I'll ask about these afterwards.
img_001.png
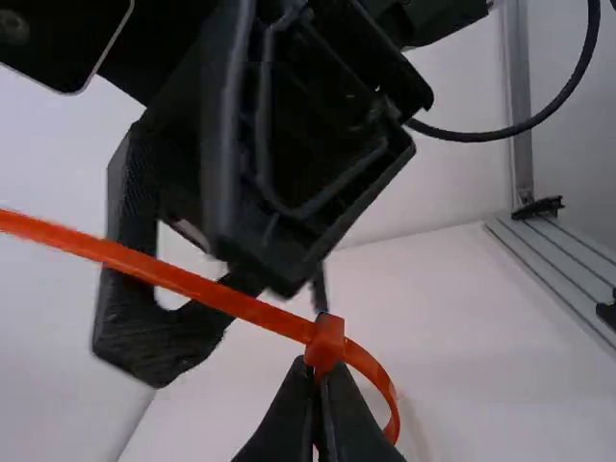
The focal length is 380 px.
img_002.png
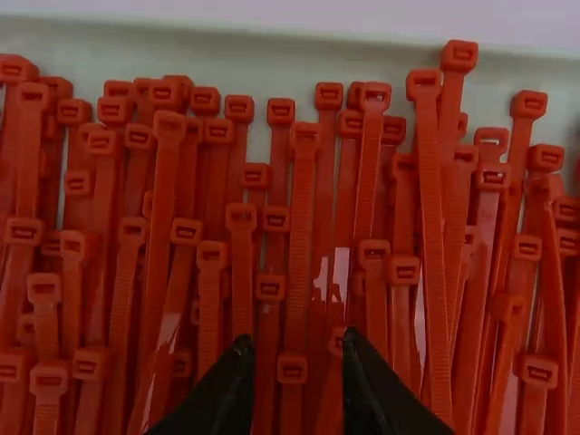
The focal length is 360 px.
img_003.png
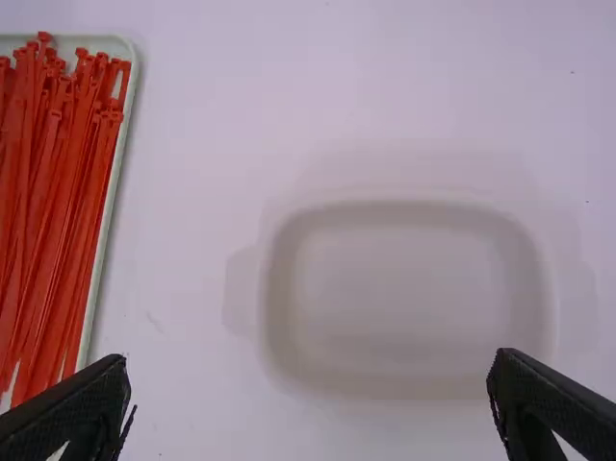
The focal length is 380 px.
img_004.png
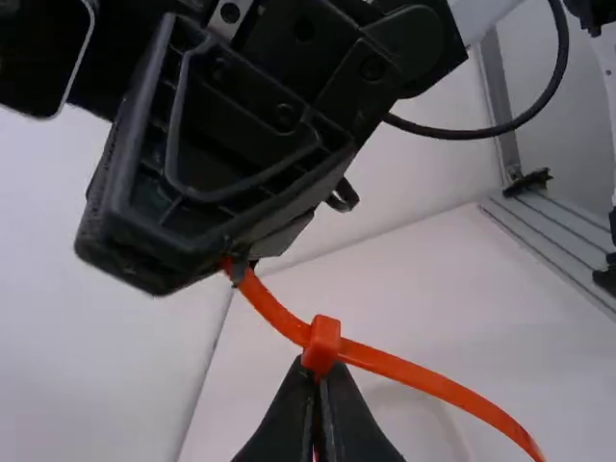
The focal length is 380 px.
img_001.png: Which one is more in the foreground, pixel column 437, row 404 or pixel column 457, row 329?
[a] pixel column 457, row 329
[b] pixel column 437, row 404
b

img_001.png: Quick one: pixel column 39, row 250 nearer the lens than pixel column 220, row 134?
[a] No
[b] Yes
a

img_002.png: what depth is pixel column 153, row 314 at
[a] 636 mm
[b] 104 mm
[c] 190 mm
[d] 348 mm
b

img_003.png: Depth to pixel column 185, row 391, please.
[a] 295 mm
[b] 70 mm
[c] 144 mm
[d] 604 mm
a

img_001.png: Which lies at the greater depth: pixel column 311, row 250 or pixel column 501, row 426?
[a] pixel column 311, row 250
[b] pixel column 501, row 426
b

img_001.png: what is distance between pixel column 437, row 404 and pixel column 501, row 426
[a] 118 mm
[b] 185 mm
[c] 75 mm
c

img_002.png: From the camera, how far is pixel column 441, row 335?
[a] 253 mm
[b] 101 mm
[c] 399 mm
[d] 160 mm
b

